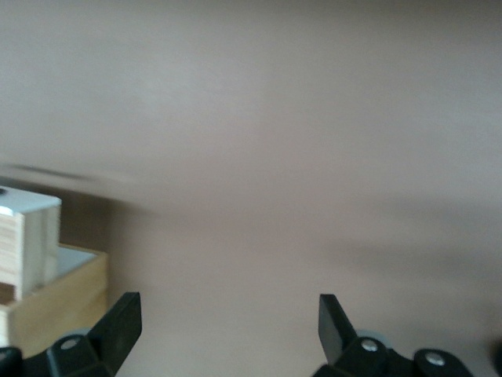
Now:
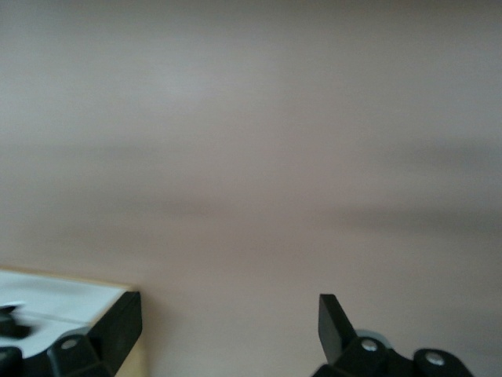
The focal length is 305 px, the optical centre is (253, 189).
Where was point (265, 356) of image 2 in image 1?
[225, 331]
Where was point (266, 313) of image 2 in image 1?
[229, 288]
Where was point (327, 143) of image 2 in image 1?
[299, 126]
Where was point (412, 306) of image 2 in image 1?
[365, 286]
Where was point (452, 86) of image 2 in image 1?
[408, 84]
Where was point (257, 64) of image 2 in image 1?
[242, 49]
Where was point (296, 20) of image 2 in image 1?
[280, 14]
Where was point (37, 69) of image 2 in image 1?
[34, 33]
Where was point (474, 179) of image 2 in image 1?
[423, 169]
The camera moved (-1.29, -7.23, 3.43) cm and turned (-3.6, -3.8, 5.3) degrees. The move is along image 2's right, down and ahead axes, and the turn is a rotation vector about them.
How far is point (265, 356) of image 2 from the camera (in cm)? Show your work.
Same point in image 1: (225, 331)
Lens distortion: small
Corrected for the turn = (225, 331) rotated by (3.6, 3.8, -5.3) degrees = (258, 309)
Parallax in y = 309 - 356 = -47 px
Pixels from centre = 309 - 189 = 120 px
Depth = (focal length * move down - pixels from centre * move ahead) / parallax = (305 * (-7.23) - 120 * 3.43) / (-47) = (-2205.15 - 411.6) / (-47) = -2616.75 / (-47) = 55.7 cm
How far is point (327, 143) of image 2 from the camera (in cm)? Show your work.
Same point in image 1: (299, 126)
Lens distortion: small
Corrected for the turn = (299, 126) rotated by (3.6, 3.8, -5.3) degrees = (314, 100)
Parallax in y = 100 - 143 = -43 px
Pixels from centre = 100 - 189 = -89 px
Depth = (focal length * move down - pixels from centre * move ahead) / parallax = (305 * (-7.23) - (-89) * 3.43) / (-43) = (-2205.15 - (-305.27)) / (-43) = -1899.88 / (-43) = 44.2 cm
